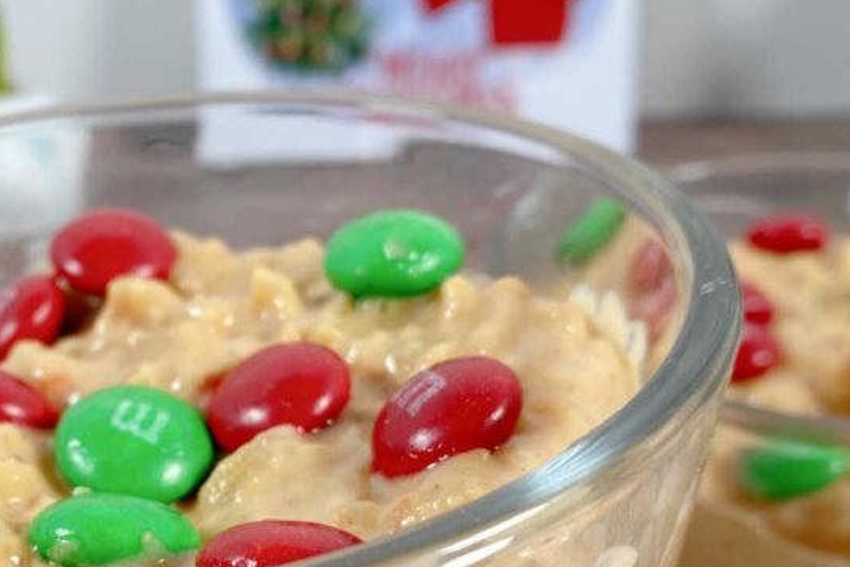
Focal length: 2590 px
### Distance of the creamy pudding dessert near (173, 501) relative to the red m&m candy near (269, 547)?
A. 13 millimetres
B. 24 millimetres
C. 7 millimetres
B

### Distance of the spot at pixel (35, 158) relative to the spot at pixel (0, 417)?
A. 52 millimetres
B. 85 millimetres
A

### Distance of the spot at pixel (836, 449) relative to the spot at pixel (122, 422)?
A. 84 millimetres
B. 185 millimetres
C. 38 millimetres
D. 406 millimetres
A

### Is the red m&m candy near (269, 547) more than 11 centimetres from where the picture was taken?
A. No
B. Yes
B

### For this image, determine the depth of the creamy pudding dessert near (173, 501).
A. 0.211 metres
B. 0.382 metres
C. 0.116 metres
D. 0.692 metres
A

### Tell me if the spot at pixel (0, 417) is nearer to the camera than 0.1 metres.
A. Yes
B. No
B

